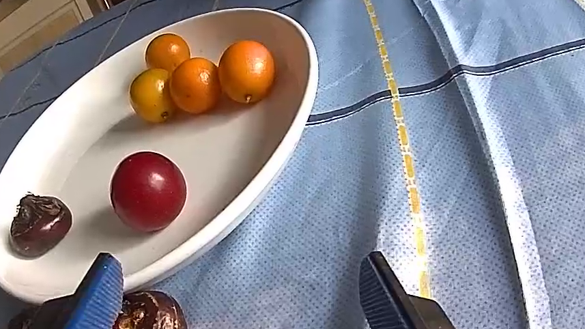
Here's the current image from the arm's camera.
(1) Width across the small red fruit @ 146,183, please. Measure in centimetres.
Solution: About 4.0 centimetres across.
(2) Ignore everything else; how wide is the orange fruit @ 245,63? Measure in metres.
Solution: Maybe 0.034 metres.
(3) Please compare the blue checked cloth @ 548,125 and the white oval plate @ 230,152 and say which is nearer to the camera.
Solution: The blue checked cloth sits closer.
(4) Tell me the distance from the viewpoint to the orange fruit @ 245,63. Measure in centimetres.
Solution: It's about 25.4 centimetres away.
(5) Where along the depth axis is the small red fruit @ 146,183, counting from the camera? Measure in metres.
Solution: Roughly 0.207 metres from the viewpoint.
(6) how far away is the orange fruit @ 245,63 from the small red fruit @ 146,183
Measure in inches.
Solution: Around 3.9 inches, point to point.
